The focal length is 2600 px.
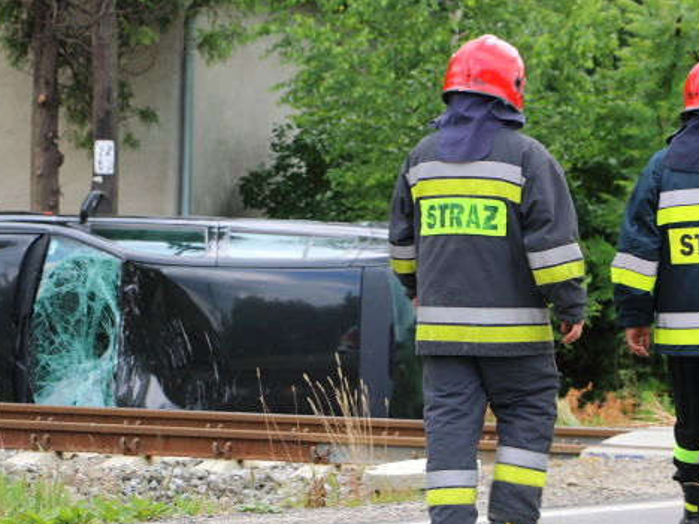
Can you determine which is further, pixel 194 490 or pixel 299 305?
pixel 299 305

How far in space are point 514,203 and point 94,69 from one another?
18139 millimetres

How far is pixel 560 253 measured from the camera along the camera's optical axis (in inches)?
372

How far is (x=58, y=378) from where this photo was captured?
19.2 metres

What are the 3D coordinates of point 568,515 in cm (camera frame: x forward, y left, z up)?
(1165, -98, -114)

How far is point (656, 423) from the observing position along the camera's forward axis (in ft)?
66.2

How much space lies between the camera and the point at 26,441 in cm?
1669

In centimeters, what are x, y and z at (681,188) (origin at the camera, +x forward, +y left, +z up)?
(1006, -129, 28)

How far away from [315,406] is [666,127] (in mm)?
9014

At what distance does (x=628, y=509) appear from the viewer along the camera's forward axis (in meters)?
11.9

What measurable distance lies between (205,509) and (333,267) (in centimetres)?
510

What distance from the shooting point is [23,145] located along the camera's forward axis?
1240 inches

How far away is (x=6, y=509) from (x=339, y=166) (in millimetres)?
17432

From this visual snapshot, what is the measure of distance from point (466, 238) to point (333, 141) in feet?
59.7

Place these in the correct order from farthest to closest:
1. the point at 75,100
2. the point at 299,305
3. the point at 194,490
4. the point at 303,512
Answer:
the point at 75,100, the point at 299,305, the point at 194,490, the point at 303,512

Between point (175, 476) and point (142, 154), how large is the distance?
1588cm

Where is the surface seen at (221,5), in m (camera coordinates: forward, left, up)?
(29.80, 1.46, 2.94)

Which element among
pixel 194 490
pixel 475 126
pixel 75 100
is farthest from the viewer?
pixel 75 100

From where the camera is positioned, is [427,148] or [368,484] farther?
[368,484]

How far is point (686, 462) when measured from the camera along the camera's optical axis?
10.4 meters

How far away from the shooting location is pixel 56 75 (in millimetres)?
28750

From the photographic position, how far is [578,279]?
375 inches
